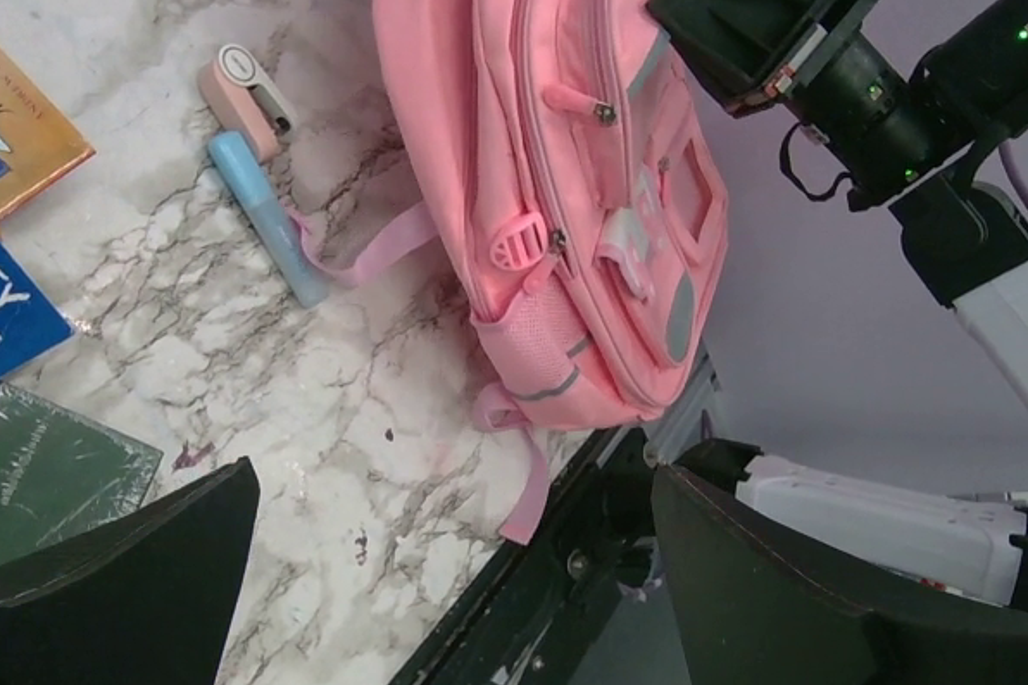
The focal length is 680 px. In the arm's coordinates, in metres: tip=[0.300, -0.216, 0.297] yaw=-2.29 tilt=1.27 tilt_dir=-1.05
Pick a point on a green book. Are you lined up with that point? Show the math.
Green book: pixel (23, 471)
Where the gripper would land if it went straight down: (68, 529)
Offset right in the picture ≈ -0.027 m
Offset up in the picture ≈ 0.025 m
Picture right, in the arm's axes = (cos(yaw), sin(yaw)) = (cos(-2.29), sin(-2.29)) = (-0.659, -0.752)
Picture up, in the arm's axes = (-sin(yaw), cos(yaw)) = (0.752, -0.659)
Move = offset right * picture right + offset up * picture up = -0.027 * (-0.659, -0.752) + 0.025 * (0.752, -0.659) = (0.037, 0.004) m
New position = tip + move = (0.300, -0.216) + (0.037, 0.004) = (0.337, -0.212) m
Length of the move = sqrt(0.037^2 + 0.004^2) = 0.037 m
Lined up (within 0.02 m)? 0.037 >= 0.02, so no
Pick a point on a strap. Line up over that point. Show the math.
Strap: pixel (499, 413)
Where the gripper would land if it went straight down: (68, 529)
Offset right in the picture ≈ 0.287 m
Offset up in the picture ≈ 0.102 m
Picture right, in the arm's axes = (cos(yaw), sin(yaw)) = (cos(-2.29), sin(-2.29)) = (-0.659, -0.752)
Picture up, in the arm's axes = (-sin(yaw), cos(yaw)) = (0.752, -0.659)
Move = offset right * picture right + offset up * picture up = 0.287 * (-0.659, -0.752) + 0.102 * (0.752, -0.659) = (-0.112, -0.283) m
New position = tip + move = (0.300, -0.216) + (-0.112, -0.283) = (0.188, -0.499) m
Length of the move = sqrt((-0.112)^2 + (-0.283)^2) = 0.304 m
Lined up before the move (within 0.02 m)? 0.304 >= 0.02, so no
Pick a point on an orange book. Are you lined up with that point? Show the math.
Orange book: pixel (0, 144)
Where the gripper would land if it went straight down: (68, 529)
Offset right in the picture ≈ -0.065 m
Offset up in the picture ≈ 0.161 m
Picture right, in the arm's axes = (cos(yaw), sin(yaw)) = (cos(-2.29), sin(-2.29)) = (-0.659, -0.752)
Picture up, in the arm's axes = (-sin(yaw), cos(yaw)) = (0.752, -0.659)
Move = offset right * picture right + offset up * picture up = -0.065 * (-0.659, -0.752) + 0.161 * (0.752, -0.659) = (0.164, -0.057) m
New position = tip + move = (0.300, -0.216) + (0.164, -0.057) = (0.464, -0.273) m
Length of the move = sqrt(0.164^2 + (-0.057)^2) = 0.174 m
Lined up (within 0.02 m)? 0.174 >= 0.02, so no
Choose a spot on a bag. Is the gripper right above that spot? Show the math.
Bag: pixel (575, 204)
Where the gripper would land if it went straight down: (68, 529)
Offset right in the picture ≈ 0.224 m
Offset up in the picture ≈ 0.211 m
Picture right, in the arm's axes = (cos(yaw), sin(yaw)) = (cos(-2.29), sin(-2.29)) = (-0.659, -0.752)
Picture up, in the arm's axes = (-sin(yaw), cos(yaw)) = (0.752, -0.659)
Move = offset right * picture right + offset up * picture up = 0.224 * (-0.659, -0.752) + 0.211 * (0.752, -0.659) = (0.011, -0.307) m
New position = tip + move = (0.300, -0.216) + (0.011, -0.307) = (0.311, -0.523) m
Length of the move = sqrt(0.011^2 + (-0.307)^2) = 0.307 m
Lined up (within 0.02 m)? 0.307 >= 0.02, so no
